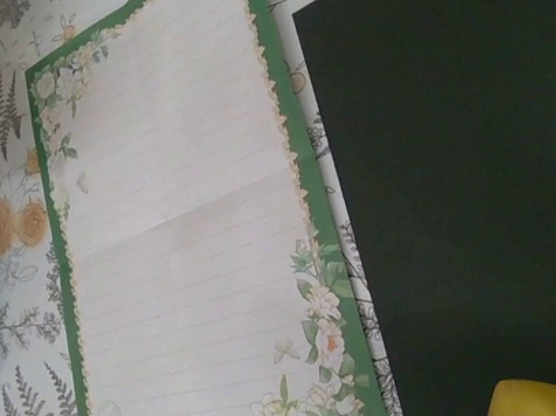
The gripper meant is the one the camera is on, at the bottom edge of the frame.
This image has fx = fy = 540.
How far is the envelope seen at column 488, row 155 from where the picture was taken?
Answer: Estimated at 17.4 centimetres.
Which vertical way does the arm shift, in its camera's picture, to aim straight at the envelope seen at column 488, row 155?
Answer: That's a move up.
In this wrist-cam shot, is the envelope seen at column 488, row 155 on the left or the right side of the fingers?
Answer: Right for the envelope seen at column 488, row 155.
